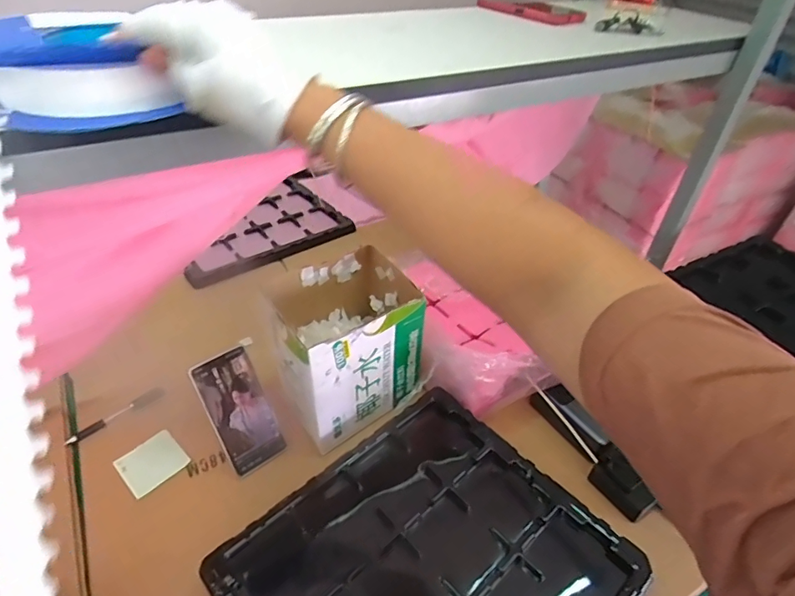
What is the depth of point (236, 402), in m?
0.643
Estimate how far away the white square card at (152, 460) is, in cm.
66.6
